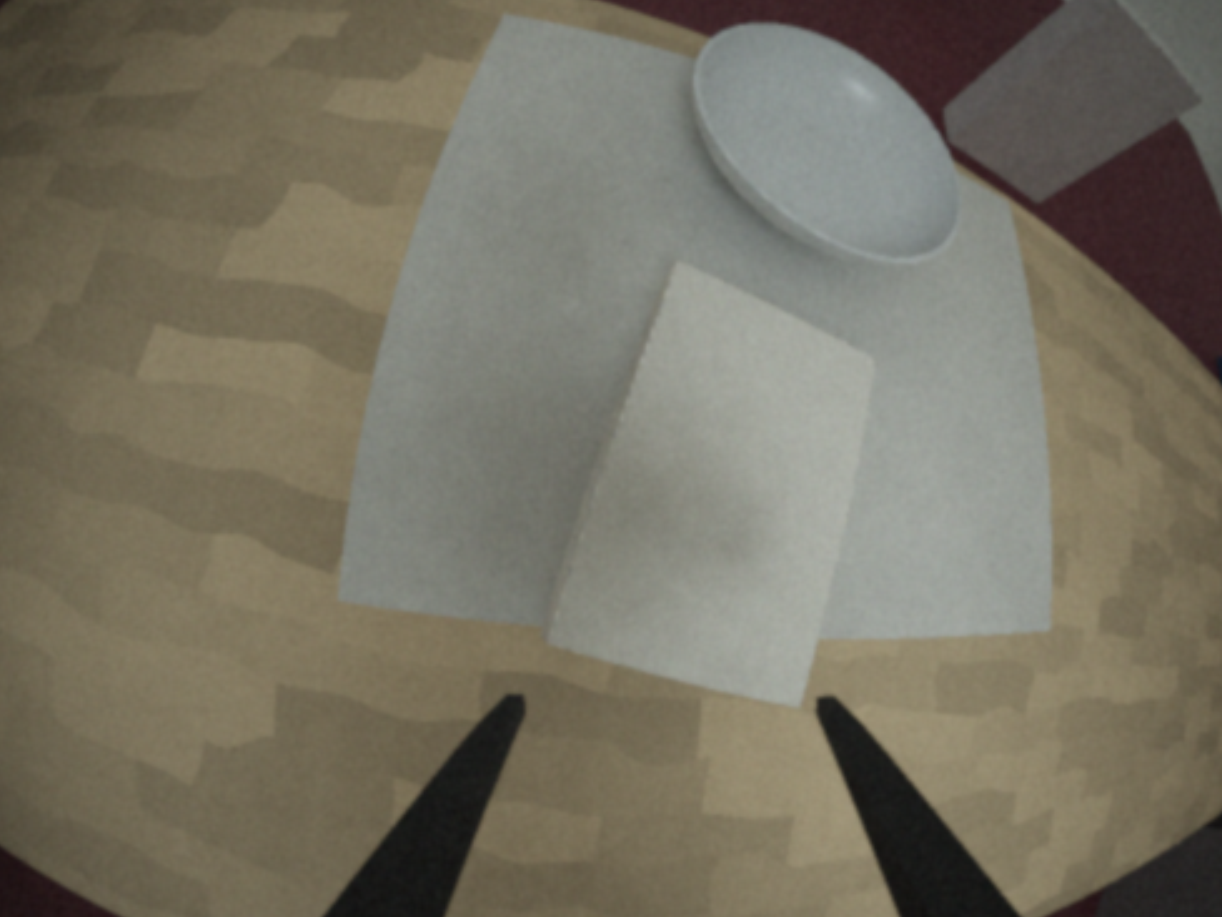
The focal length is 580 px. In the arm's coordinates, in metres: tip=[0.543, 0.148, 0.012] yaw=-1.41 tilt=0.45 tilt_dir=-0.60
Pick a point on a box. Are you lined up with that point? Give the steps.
Box: at (717, 497)
Where the gripper would land: (599, 659)
Offset right in the image: about 0.040 m
Offset up in the image: about 0.065 m
Image right, in the arm's axes = (cos(yaw), sin(yaw)) = (cos(-1.41), sin(-1.41)) = (0.160, -0.987)
Image up, in the arm's axes = (-sin(yaw), cos(yaw)) = (0.987, 0.160)
Move = offset right * image right + offset up * image up = 0.040 * (0.160, -0.987) + 0.065 * (0.987, 0.160) = (0.071, -0.029) m
New position = tip + move = (0.543, 0.148) + (0.071, -0.029) = (0.614, 0.119) m
Distance to move = sqrt(0.071^2 + (-0.029)^2) = 0.077 m
Lined up (within 0.02 m)? 0.077 >= 0.02, so no
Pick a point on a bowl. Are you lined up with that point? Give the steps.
Bowl: at (825, 146)
Where the gripper would land: (599, 659)
Offset right in the image: about 0.128 m
Offset up in the image: about 0.294 m
Image right, in the arm's axes = (cos(yaw), sin(yaw)) = (cos(-1.41), sin(-1.41)) = (0.160, -0.987)
Image up, in the arm's axes = (-sin(yaw), cos(yaw)) = (0.987, 0.160)
Move = offset right * image right + offset up * image up = 0.128 * (0.160, -0.987) + 0.294 * (0.987, 0.160) = (0.311, -0.079) m
New position = tip + move = (0.543, 0.148) + (0.311, -0.079) = (0.854, 0.069) m
Distance to move = sqrt(0.311^2 + (-0.079)^2) = 0.321 m
Lined up (within 0.02 m)? 0.321 >= 0.02, so no
